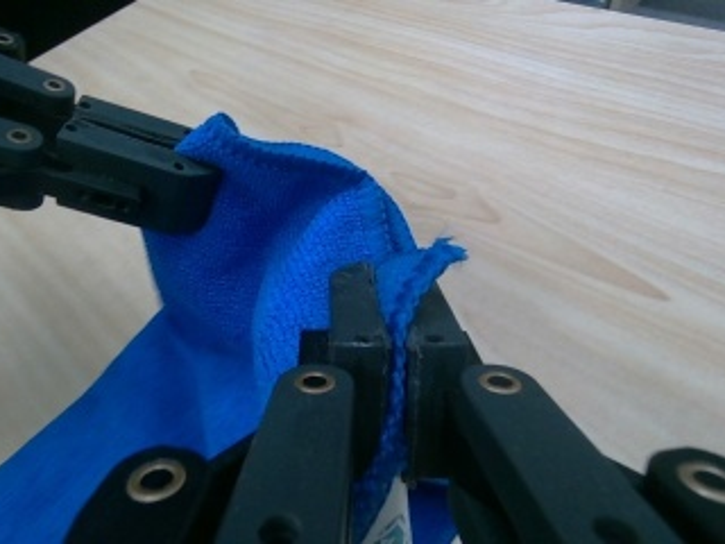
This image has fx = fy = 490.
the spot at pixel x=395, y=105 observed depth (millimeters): 290
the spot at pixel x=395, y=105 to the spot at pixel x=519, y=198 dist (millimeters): 101
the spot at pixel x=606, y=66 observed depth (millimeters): 283
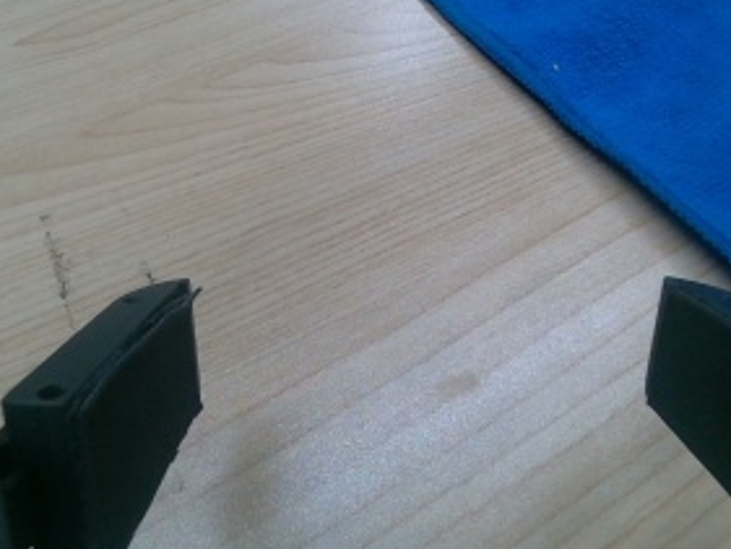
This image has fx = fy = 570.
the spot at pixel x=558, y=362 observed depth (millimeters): 133
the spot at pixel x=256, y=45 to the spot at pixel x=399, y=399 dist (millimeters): 132
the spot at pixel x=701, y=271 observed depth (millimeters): 145
